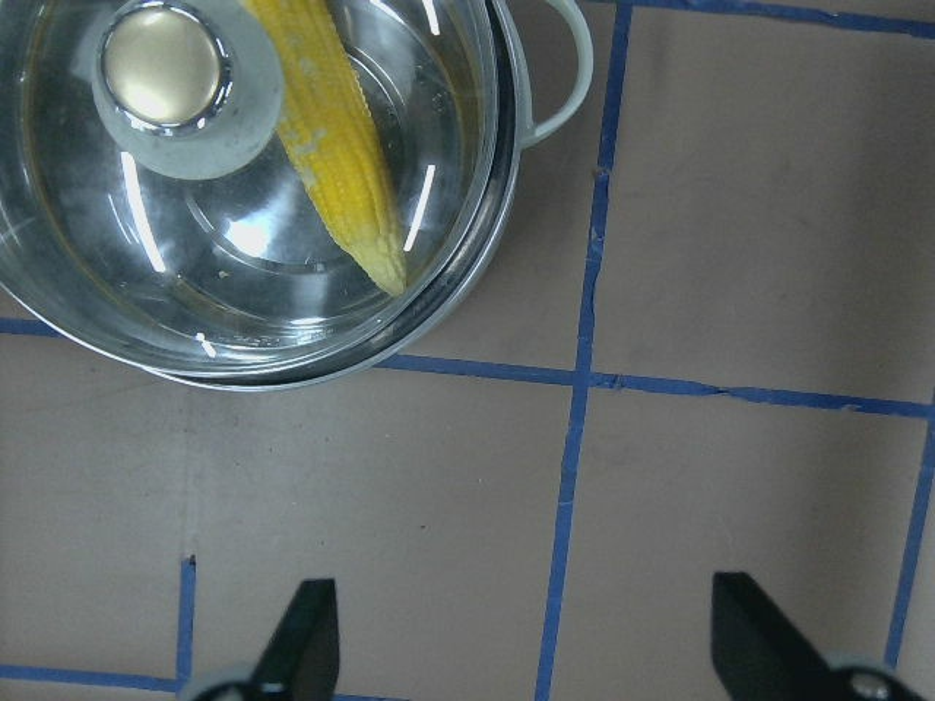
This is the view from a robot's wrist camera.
the lid @ 157,230 left-right relation to gripper: Left.
the corn left-right relation to gripper: Left.
Wrist camera up/down from the gripper axis toward the lid @ 157,230: Up.
